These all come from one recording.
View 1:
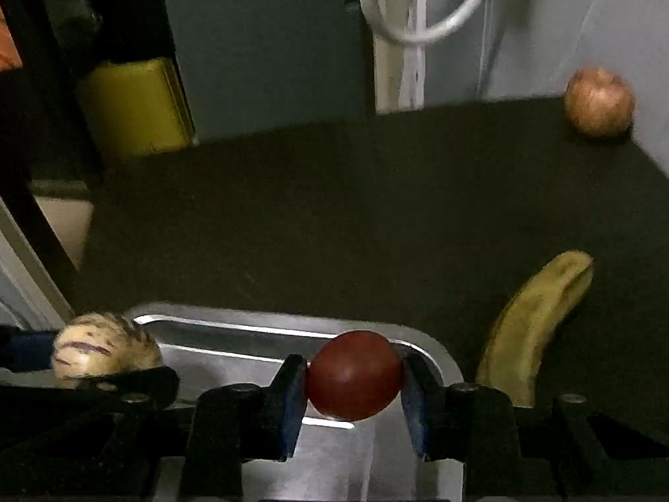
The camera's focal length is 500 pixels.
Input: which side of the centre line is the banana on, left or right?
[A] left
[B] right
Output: B
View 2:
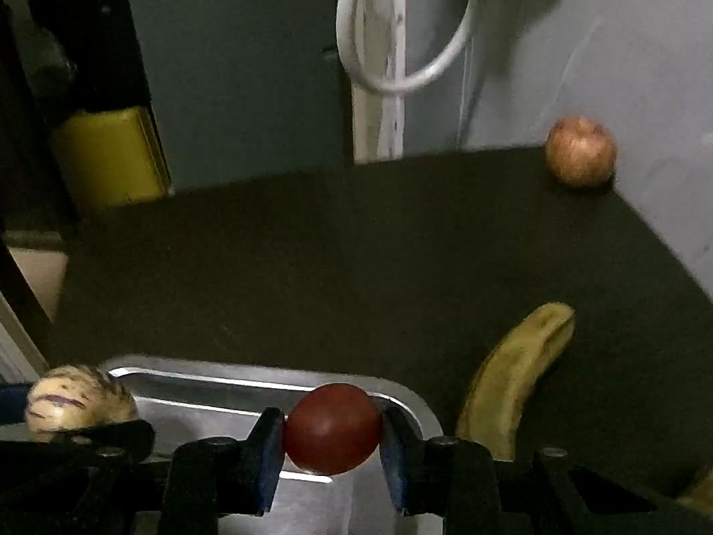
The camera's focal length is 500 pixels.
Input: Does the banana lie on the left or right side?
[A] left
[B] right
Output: B
